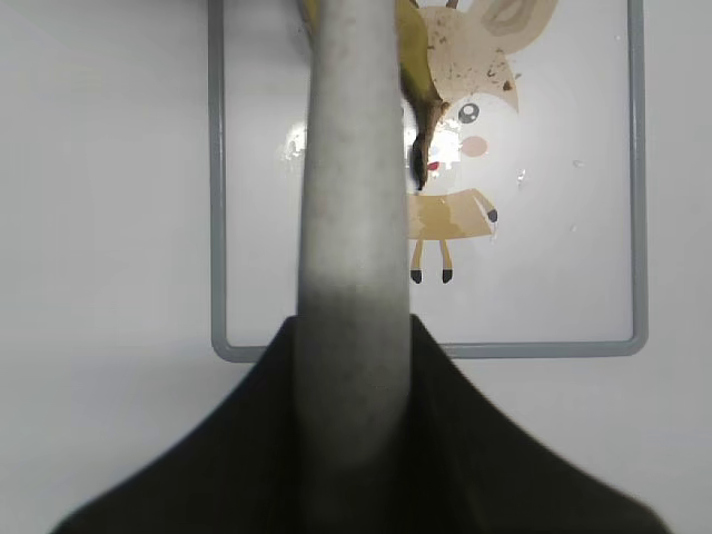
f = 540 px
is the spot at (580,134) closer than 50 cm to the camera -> Yes
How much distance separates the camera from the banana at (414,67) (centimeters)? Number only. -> 26
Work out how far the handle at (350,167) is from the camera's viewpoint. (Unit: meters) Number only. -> 0.09
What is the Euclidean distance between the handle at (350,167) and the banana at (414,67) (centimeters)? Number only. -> 19
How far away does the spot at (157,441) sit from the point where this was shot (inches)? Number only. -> 11
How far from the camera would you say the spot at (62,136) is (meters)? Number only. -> 0.29
